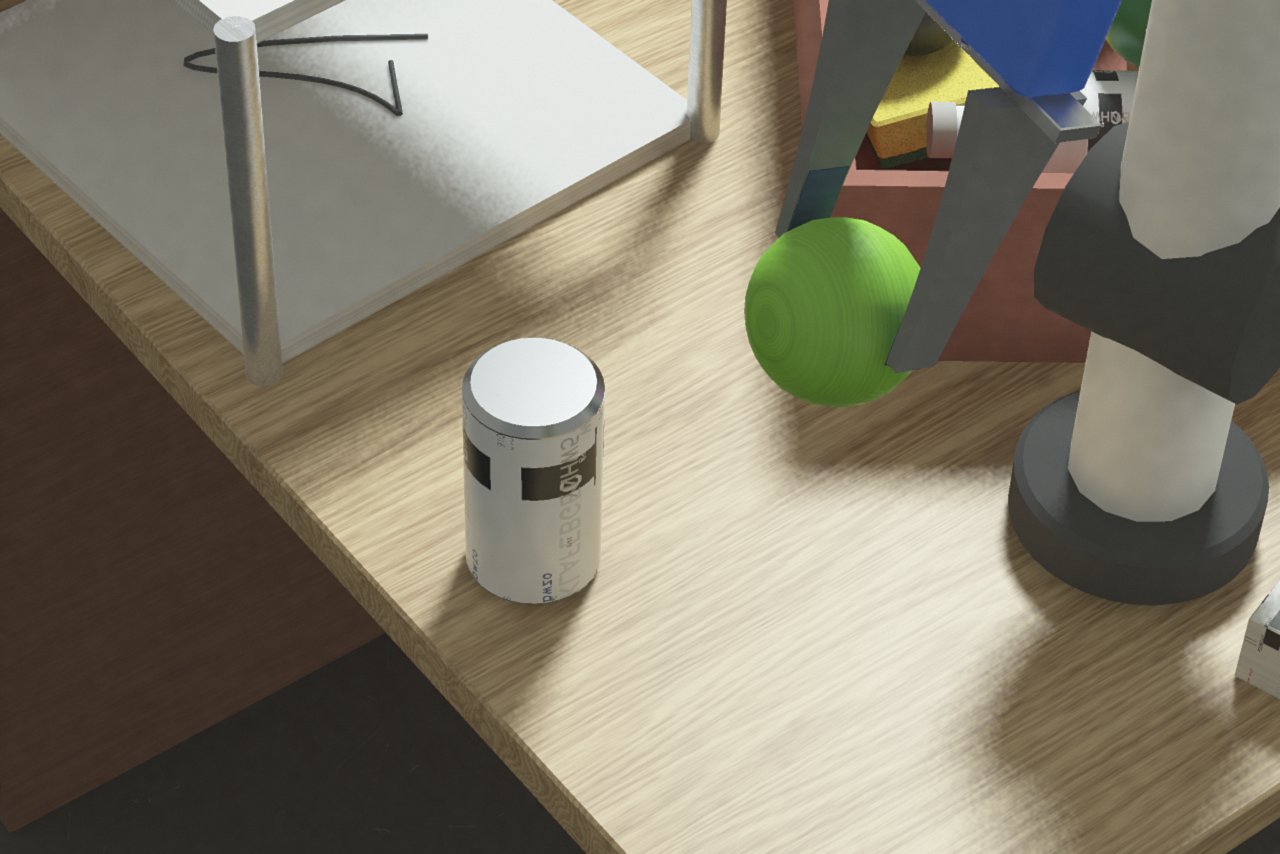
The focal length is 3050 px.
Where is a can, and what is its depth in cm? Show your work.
Position in the image: (533, 469)
Edges: (533, 338), (533, 604)
Apparent span = 604 − 338 = 266 px
Actual span ≈ 13.3 cm
Distance = focal length × actual span / apparent span = 3050 × 13.3 / 266 = 152.5 cm
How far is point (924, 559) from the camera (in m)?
1.50
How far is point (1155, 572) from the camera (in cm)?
146.0
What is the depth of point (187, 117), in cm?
169.9
